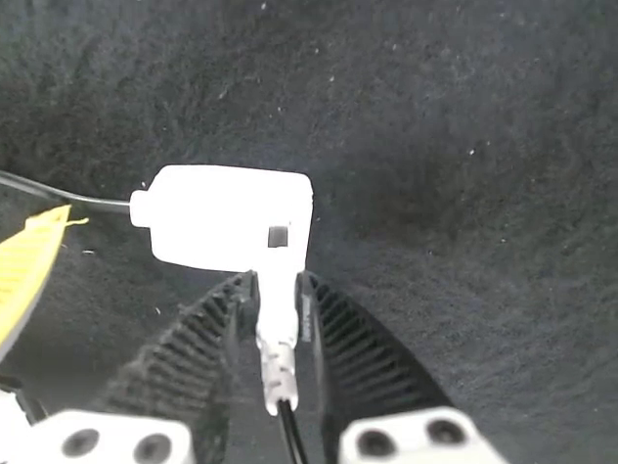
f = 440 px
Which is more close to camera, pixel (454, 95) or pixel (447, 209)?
pixel (454, 95)
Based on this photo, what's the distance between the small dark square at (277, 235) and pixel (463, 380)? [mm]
117
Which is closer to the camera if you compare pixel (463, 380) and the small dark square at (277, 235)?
small dark square at (277, 235)
